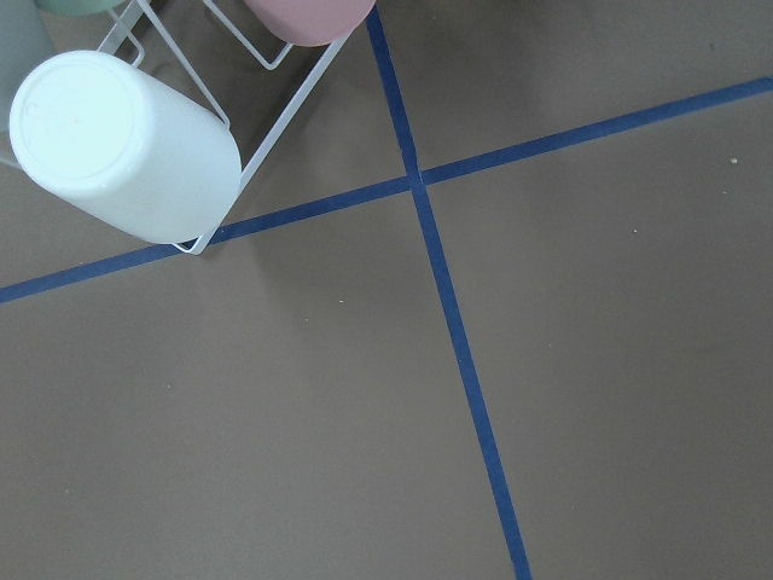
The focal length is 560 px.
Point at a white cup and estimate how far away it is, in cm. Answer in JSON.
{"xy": [111, 139], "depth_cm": 21.1}
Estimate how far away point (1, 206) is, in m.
0.38
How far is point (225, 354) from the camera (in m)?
0.37
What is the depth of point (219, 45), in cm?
37.4
